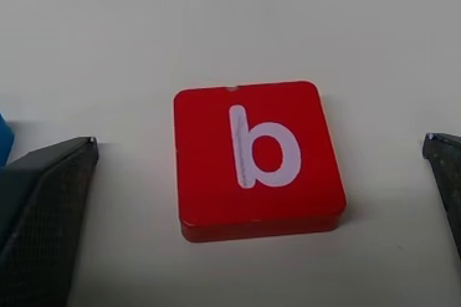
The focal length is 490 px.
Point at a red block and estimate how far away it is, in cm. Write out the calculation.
Location: (259, 174)
Opposite edges: (176, 167), (334, 154)
Size in the image = sqrt((334 - 176)^2 + (167 - 154)^2) = 159 px
Actual size: about 3.4 cm
Depth = focal length * actual size / size in the image = 490 * 3.4 / 159 = 10.5 cm
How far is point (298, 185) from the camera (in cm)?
10.1
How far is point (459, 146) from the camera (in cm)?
9.2
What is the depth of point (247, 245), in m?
0.11
